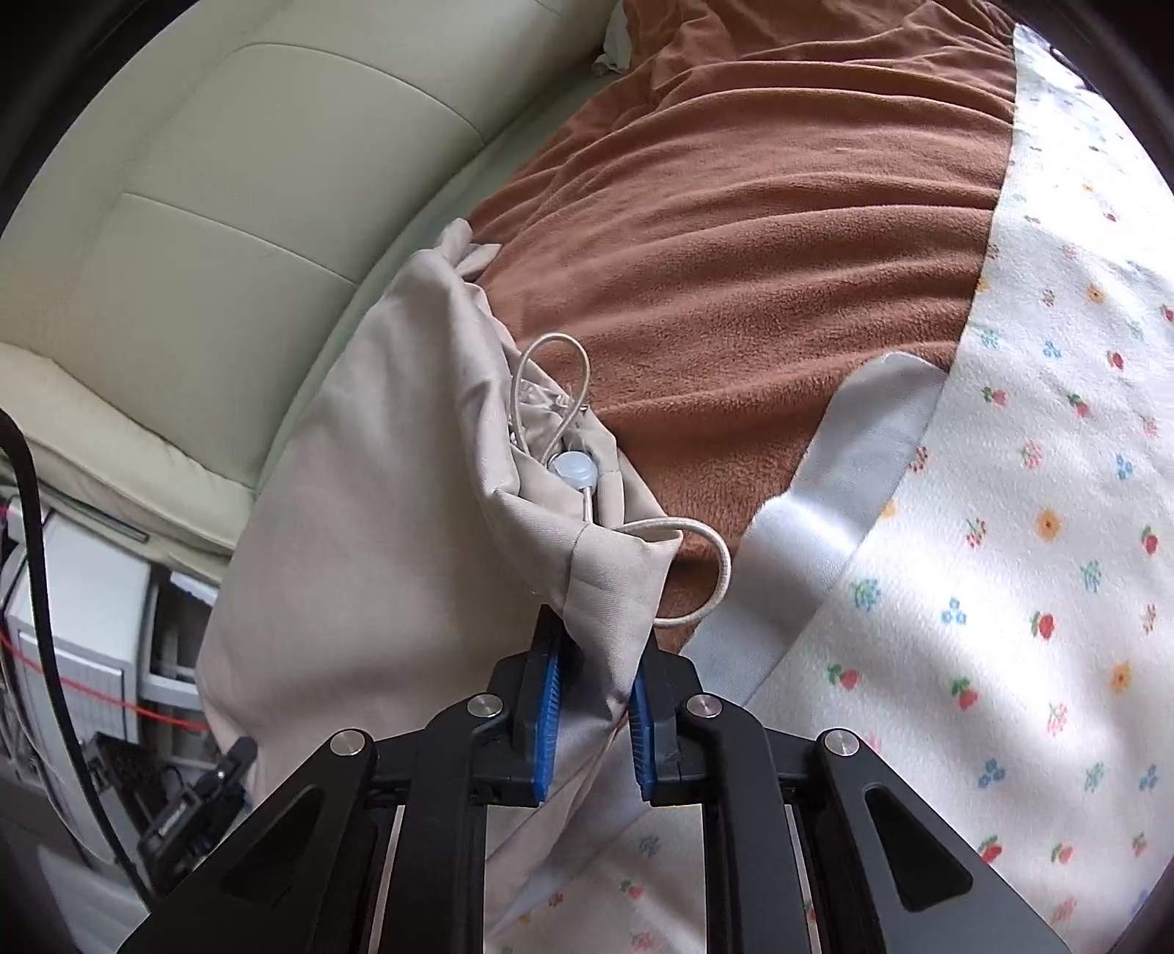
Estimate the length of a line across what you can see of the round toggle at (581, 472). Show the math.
True size ≈ 1.3 cm
Endpoints: (559, 454), (596, 484)
Apparent size = √((596 - 559)² + (484 - 454)²) = 48 px
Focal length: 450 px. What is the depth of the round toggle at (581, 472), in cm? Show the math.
Depth = focal length · true size / apparent size = 450 · 1.3 / 48 = 12.2 cm
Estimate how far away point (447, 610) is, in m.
0.14
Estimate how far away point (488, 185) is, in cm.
37.6
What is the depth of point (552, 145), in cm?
30.6
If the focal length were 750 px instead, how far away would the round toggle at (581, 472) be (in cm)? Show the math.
Depth = focal length · true size / apparent size = 750 · 1.3 / 48 = 20.3 cm
